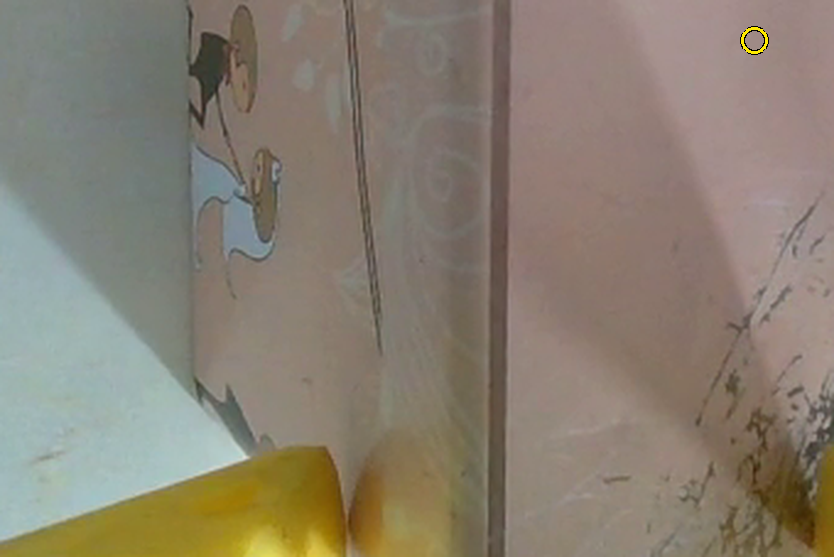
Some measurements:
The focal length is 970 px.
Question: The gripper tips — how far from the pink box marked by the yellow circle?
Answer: 47 millimeters

